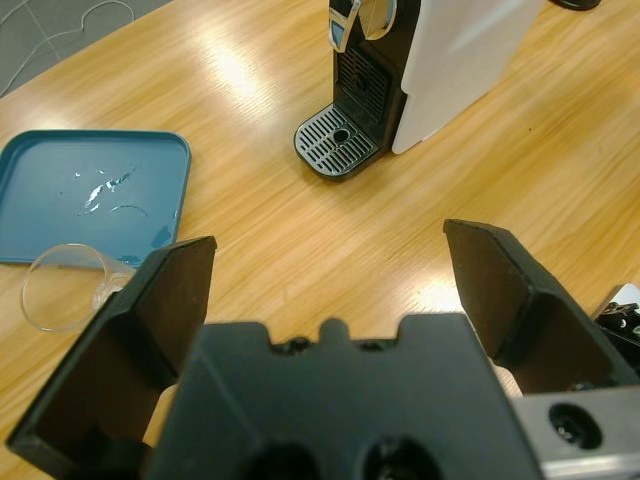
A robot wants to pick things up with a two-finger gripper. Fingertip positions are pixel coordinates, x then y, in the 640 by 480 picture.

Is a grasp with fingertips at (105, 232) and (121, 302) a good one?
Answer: Yes

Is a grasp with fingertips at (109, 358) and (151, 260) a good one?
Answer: No

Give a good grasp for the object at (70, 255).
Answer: [[56, 341], [103, 243]]

